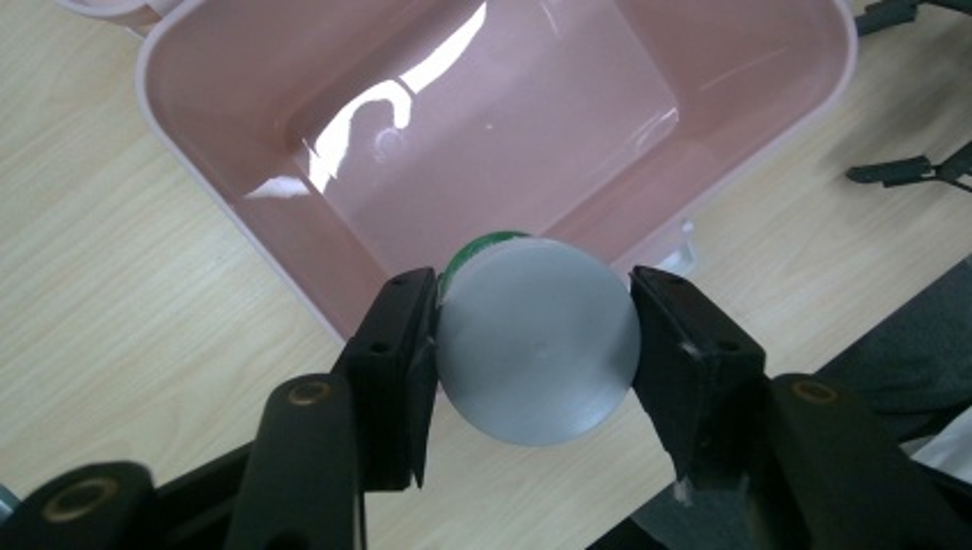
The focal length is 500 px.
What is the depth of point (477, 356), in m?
0.09
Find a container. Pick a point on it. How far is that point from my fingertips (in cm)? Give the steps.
Where the fingertips would meet: at (528, 308), depth ≈ 11.4 cm
Container: at (535, 340), depth ≈ 9.4 cm
Ahead = object depth - fingertip depth = 9.4 - 11.4 = -2.0 cm
Right of the fingertips ≈ 0.0 cm
Down from the fingertips ≈ 0.5 cm
Straight-line distance = √(ahead² + right² + down²) = √((-2.0)² + 0.0² + 0.5²) = 2.1 cm
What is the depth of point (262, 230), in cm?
17.9
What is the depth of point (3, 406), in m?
0.29
